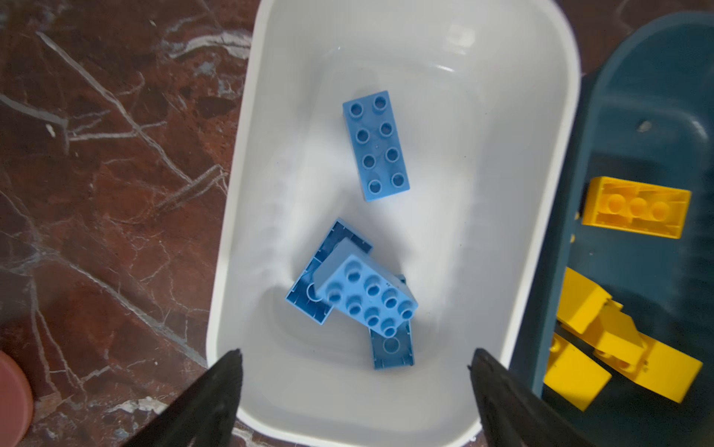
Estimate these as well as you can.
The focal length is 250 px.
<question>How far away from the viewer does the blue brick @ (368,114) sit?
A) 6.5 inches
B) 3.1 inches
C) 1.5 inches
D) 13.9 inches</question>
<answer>A)</answer>
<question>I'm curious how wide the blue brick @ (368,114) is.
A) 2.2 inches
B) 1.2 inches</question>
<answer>B)</answer>
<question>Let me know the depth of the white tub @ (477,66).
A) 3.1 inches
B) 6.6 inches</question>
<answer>B)</answer>
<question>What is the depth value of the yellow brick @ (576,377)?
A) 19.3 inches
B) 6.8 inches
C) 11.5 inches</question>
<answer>B)</answer>
